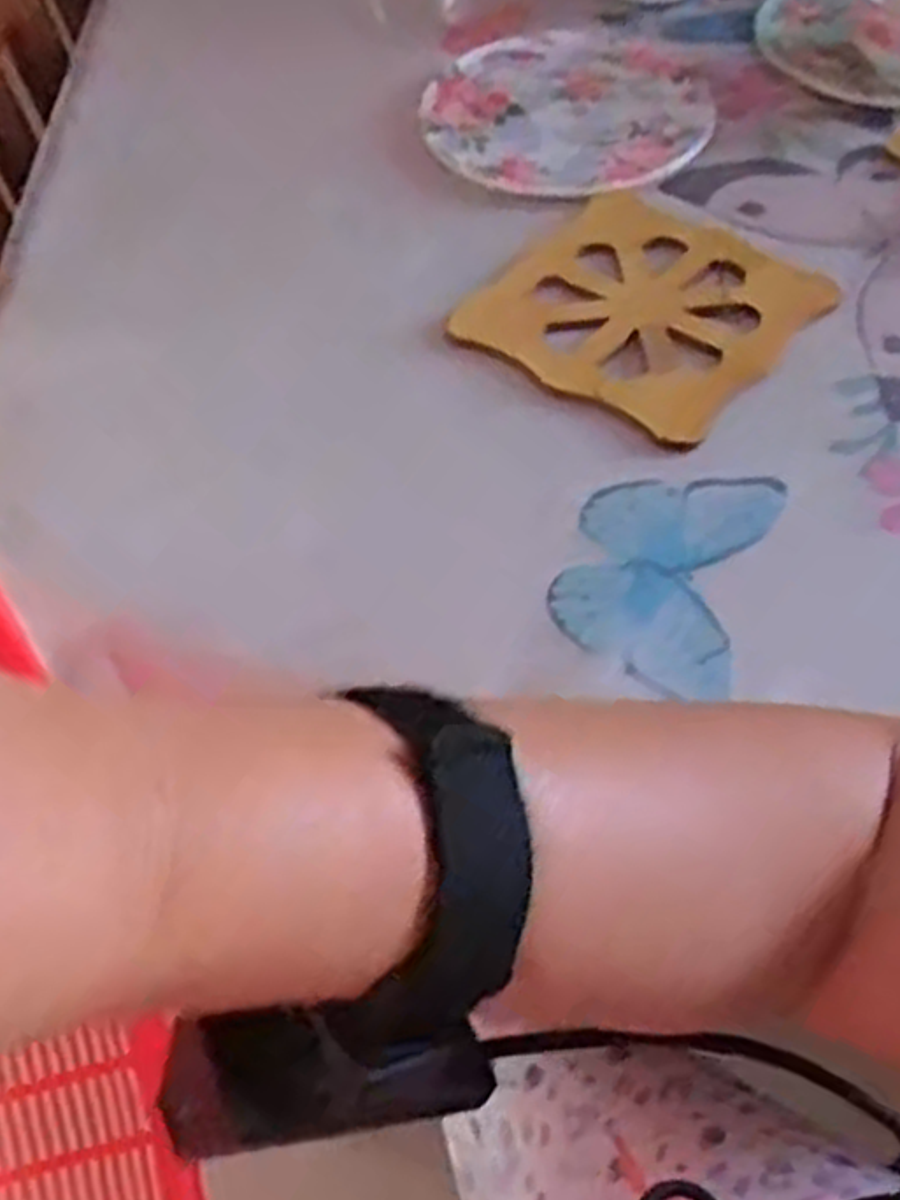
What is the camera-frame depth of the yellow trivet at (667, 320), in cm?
61.6
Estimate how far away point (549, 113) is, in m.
0.700
